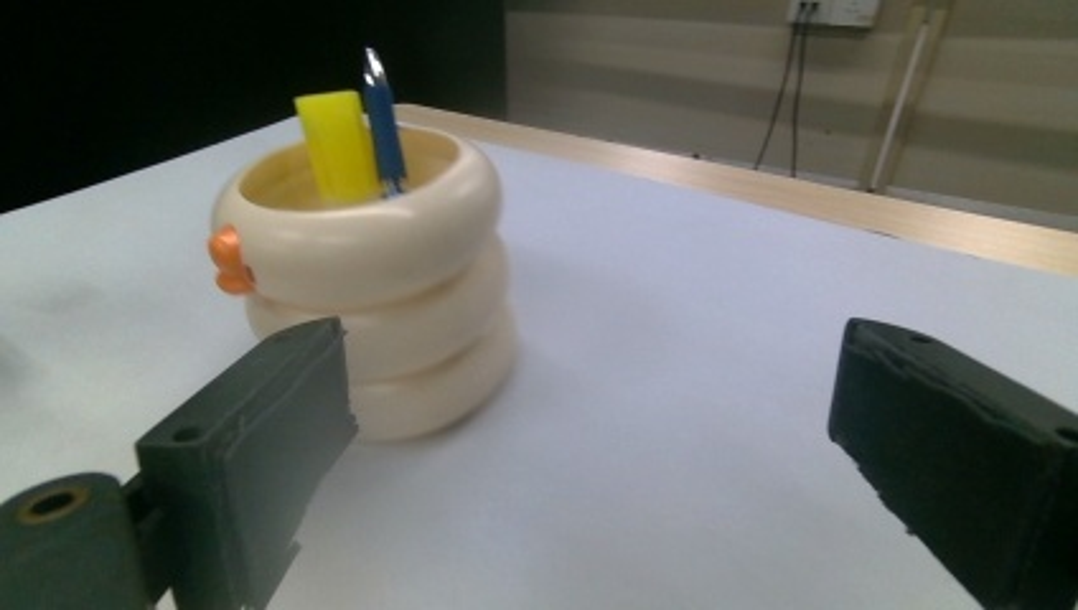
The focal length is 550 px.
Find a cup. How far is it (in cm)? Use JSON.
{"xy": [367, 278], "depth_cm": 16.9}
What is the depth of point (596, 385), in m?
0.24
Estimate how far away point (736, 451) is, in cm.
20.5
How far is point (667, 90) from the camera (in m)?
1.44
